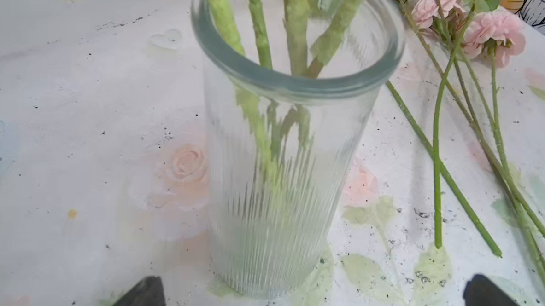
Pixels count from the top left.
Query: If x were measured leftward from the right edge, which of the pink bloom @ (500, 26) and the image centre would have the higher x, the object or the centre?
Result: The centre
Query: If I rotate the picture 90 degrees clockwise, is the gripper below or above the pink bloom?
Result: Above
